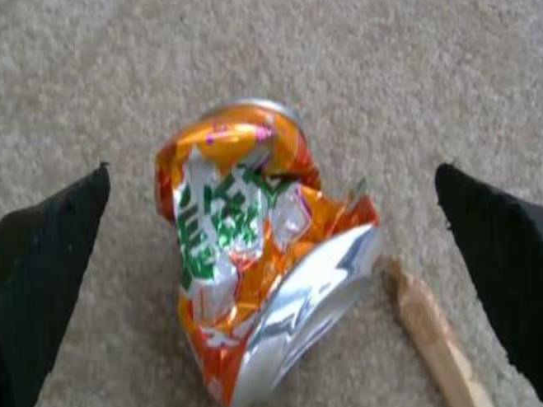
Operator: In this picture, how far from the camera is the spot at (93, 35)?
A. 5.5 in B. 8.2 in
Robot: B.
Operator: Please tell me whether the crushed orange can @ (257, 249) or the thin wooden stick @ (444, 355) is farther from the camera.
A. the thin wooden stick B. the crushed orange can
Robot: A.
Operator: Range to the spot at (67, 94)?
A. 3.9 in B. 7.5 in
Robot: B.
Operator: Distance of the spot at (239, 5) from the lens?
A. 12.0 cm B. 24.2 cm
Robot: B.
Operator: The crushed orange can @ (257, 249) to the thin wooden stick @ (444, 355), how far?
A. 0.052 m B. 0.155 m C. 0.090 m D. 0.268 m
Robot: C.
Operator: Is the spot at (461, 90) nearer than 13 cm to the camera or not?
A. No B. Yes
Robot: A.
